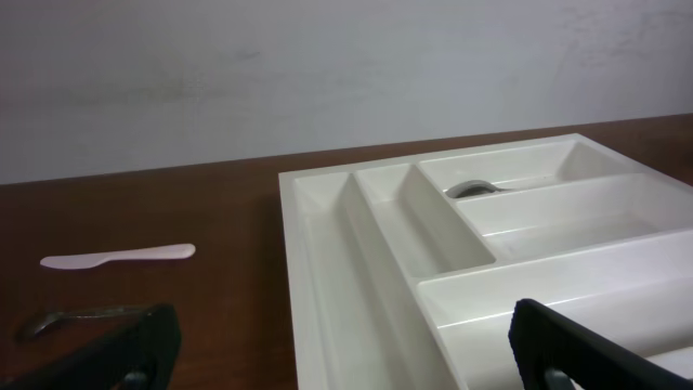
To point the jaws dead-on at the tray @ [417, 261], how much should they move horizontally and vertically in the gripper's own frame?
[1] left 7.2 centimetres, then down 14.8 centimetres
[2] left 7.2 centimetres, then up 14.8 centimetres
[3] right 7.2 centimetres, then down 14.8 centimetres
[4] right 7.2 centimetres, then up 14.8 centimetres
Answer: 3
